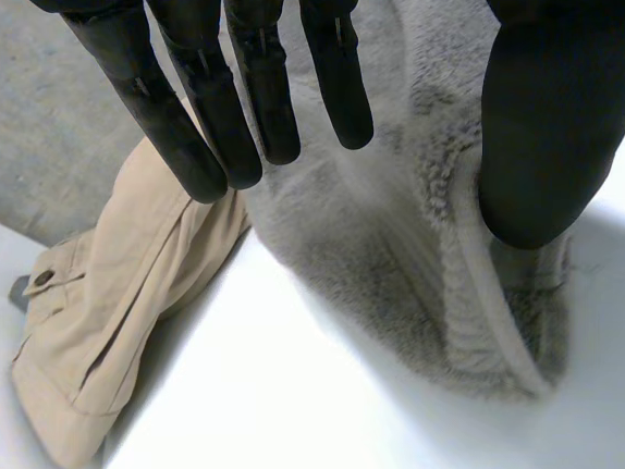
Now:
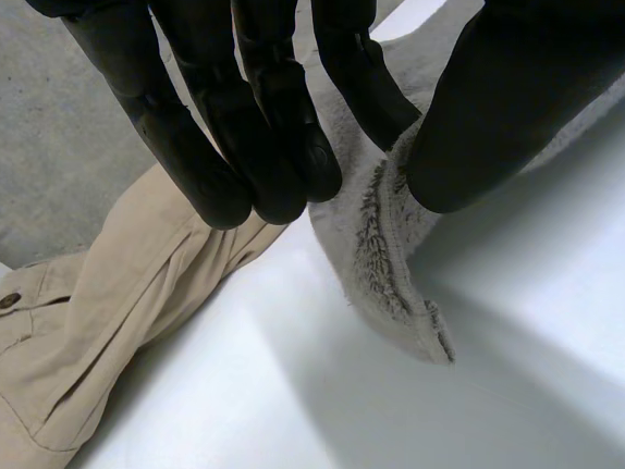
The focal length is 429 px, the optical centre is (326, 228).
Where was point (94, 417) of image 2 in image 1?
[127, 382]
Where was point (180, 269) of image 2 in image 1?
[193, 227]
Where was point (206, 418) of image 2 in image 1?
[234, 375]
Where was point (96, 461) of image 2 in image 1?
[137, 424]
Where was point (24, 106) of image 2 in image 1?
[33, 85]
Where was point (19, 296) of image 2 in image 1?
[52, 273]
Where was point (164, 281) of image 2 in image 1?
[178, 241]
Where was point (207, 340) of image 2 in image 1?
[230, 297]
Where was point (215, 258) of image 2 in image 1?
[229, 214]
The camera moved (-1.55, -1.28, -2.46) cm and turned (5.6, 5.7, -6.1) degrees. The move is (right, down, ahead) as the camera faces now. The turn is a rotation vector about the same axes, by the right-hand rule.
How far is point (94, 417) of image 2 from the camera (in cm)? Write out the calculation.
In image 1: (127, 382)
Lens distortion: small
Corrected for the turn = (127, 382) rotated by (-5.6, -5.7, 6.1) degrees = (43, 415)
Parallax in x = 43 - 94 = -51 px
Pixels from centre = 43 - 326 = -283 px
Depth = (focal length * move right - pixels from centre * move ahead) / parallax = (429 * (-1.55) - (-283) * (-2.46)) / (-51) = (-664.95 - 696.18) / (-51) = -1361.13 / (-51) = 26.7 cm
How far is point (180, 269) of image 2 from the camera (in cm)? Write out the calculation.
In image 1: (193, 227)
Lens distortion: small
Corrected for the turn = (193, 227) rotated by (-5.6, -5.7, 6.1) degrees = (143, 253)
Parallax in x = 143 - 180 = -37 px
Pixels from centre = 143 - 326 = -183 px
Depth = (focal length * move right - pixels from centre * move ahead) / parallax = (429 * (-1.55) - (-183) * (-2.46)) / (-37) = (-664.95 - 450.18) / (-37) = -1115.13 / (-37) = 30.1 cm
